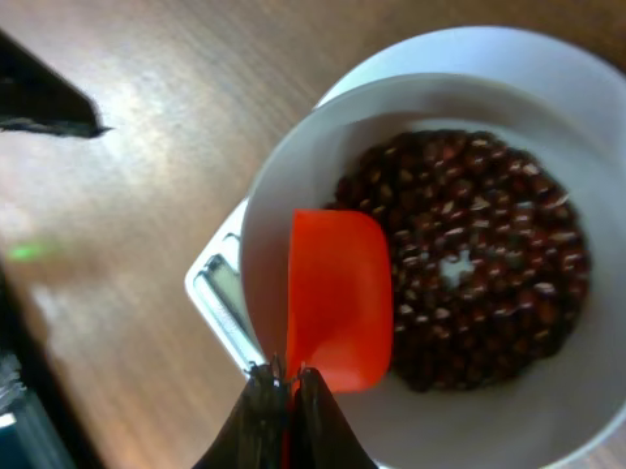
Depth to the orange-red scoop at 335,300, please. Measure in cm. A rough figure will do. Say it as you would aloud. twelve centimetres
Tell me the distance from the viewpoint to the bowl at 611,378. Measure in cm. A rough figure will do. Say it as you would aloud. eleven centimetres
How far off is the surface at 348,295 from whoever took this picture (cm)? A rough figure will do. Say it as you would aloud. twelve centimetres
Is the camera closer to the surface at 42,54 than to the surface at 178,155? Reply YES or NO. NO
The surface at 498,197 closer than the surface at 170,239? Reply YES or NO. YES
For the log: distance between the bowl at 611,378 and the surface at 42,54 (cm)? A rough figure will do. Say it as you would aloud. forty centimetres
please estimate depth for the surface at 447,244
Measure in cm. A rough figure will do. Say it as you would aloud. fifteen centimetres
